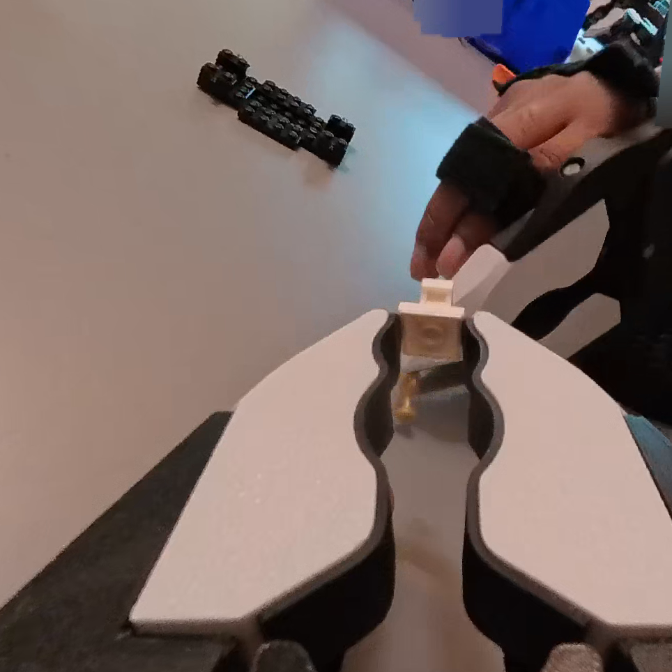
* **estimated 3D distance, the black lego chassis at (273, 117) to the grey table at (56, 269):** 16 cm.
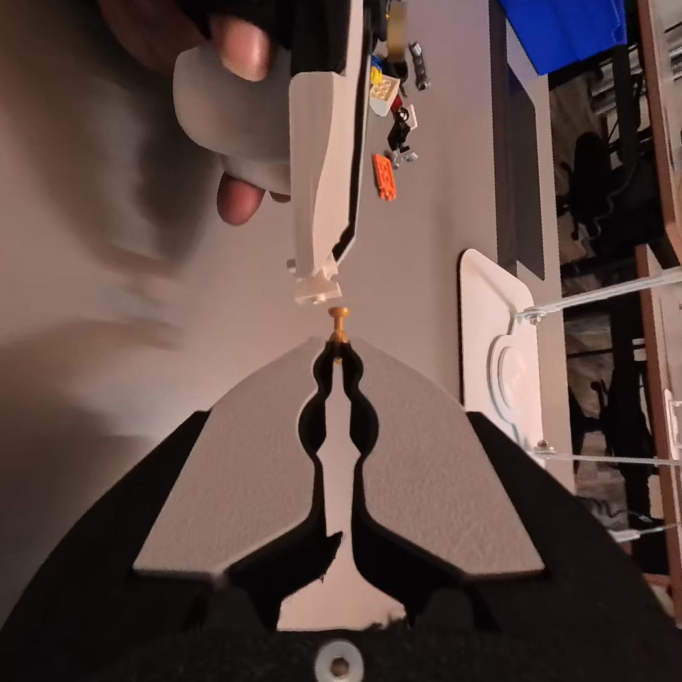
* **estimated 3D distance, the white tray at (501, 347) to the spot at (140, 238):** 32 cm.
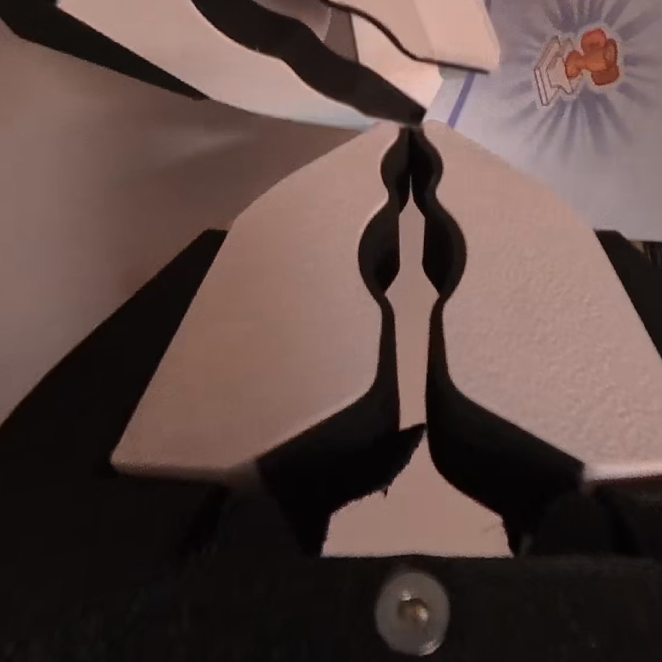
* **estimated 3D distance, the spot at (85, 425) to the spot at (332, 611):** 3 cm.
